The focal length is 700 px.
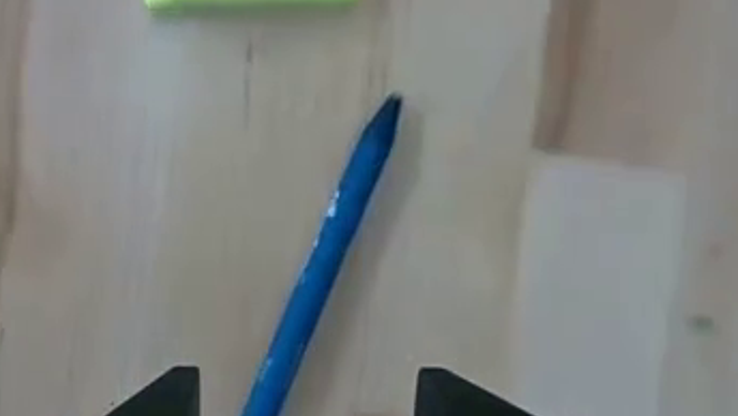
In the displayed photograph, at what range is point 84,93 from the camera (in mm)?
154

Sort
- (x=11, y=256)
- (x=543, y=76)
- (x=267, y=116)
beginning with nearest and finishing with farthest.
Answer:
(x=11, y=256), (x=267, y=116), (x=543, y=76)

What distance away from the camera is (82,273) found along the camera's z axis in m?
0.150

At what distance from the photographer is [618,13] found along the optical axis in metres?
0.196

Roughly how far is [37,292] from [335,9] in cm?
9.7

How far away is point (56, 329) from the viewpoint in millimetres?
147

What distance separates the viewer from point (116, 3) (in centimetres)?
15.8

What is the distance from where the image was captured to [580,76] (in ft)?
0.628

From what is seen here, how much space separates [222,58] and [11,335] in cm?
8.0

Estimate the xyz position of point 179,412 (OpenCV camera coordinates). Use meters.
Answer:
(-0.024, 0.025, 0.082)

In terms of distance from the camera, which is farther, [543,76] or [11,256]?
[543,76]

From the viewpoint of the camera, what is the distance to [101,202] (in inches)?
6.02

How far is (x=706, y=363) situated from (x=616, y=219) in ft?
0.150

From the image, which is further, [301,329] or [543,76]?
[543,76]

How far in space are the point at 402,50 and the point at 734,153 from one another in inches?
3.72

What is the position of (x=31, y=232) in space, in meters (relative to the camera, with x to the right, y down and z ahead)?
(-0.076, 0.005, 0.147)

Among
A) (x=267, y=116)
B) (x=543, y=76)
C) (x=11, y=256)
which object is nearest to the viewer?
(x=11, y=256)

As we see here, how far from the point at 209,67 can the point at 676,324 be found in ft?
0.448

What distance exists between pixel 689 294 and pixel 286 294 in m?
0.107

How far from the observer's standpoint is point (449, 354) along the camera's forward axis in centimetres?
17.4

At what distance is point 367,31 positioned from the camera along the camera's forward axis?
175mm

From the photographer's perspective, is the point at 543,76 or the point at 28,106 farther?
the point at 543,76

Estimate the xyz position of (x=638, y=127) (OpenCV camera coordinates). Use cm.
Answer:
(6.8, -2.0, 19.5)
